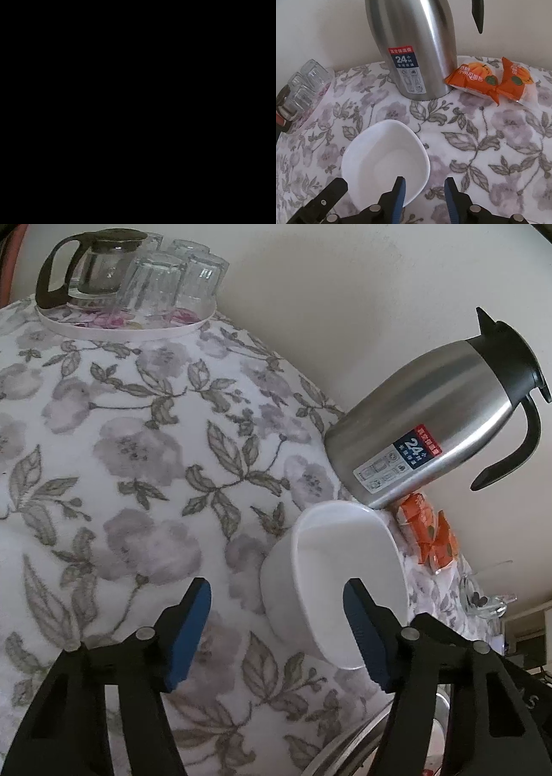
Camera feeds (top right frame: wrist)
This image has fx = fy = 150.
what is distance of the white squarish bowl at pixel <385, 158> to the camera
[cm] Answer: Around 22.2 cm.
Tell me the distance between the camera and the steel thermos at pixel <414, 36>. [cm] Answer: Roughly 17.5 cm.
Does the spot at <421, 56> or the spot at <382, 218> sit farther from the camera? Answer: The spot at <421, 56> is further.
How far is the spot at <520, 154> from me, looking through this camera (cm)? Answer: Looks like 16.9 cm.
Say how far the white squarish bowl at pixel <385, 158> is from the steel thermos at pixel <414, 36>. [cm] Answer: Just about 18.4 cm.
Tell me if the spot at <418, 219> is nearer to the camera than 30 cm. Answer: Yep
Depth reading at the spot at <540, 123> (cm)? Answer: About 18.2 cm.
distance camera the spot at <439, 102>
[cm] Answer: Roughly 26.0 cm from the viewpoint.
